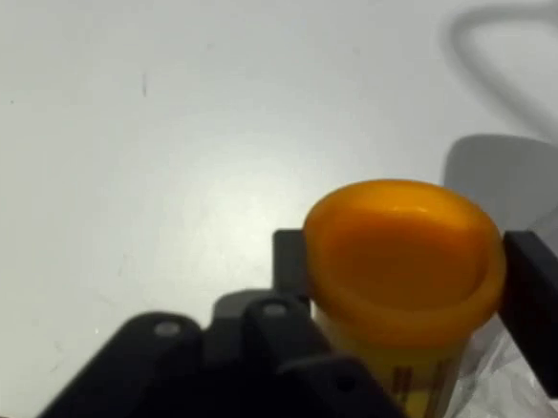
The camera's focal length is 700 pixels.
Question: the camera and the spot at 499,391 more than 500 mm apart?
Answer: no

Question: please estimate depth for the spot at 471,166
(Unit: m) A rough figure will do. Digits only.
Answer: 0.28

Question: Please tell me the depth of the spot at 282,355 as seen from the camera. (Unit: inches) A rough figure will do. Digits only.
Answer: 4

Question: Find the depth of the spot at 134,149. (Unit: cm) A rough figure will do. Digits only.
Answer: 32

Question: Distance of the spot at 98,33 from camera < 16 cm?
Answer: no

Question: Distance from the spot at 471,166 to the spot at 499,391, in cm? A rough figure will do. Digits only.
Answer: 9

